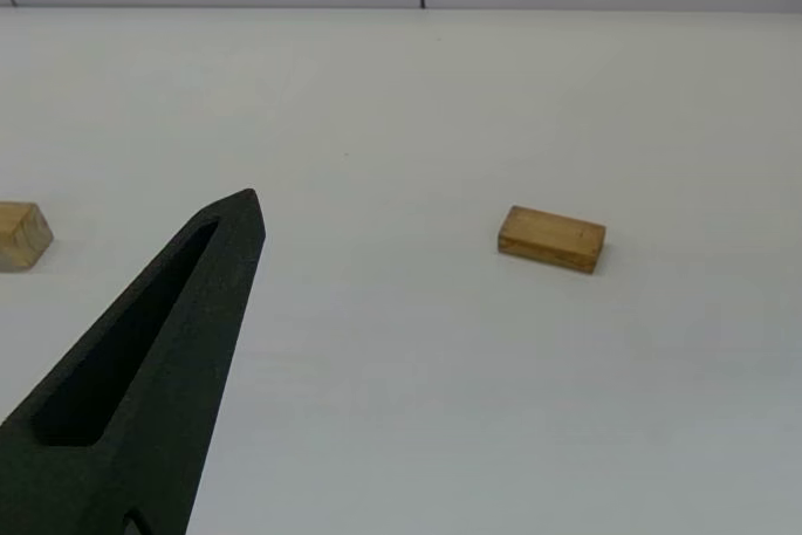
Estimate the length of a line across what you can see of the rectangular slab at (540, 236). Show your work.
Real span: about 6.0 cm
Edge pixels: (500, 227), (601, 251)
Span in the image = sqrt((601 - 500)^2 + (251 - 227)^2) = 104 px
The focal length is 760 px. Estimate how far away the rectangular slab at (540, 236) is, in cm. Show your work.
Depth = focal length * real span / span in the image = 760 * 6.0 / 104 = 43.8 cm
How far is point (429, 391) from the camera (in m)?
0.367
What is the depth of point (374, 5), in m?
0.701
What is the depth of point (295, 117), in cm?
55.8
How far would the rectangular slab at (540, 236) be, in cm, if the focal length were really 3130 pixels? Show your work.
Depth = focal length * real span / span in the image = 3130 * 6.0 / 104 = 180.6 cm
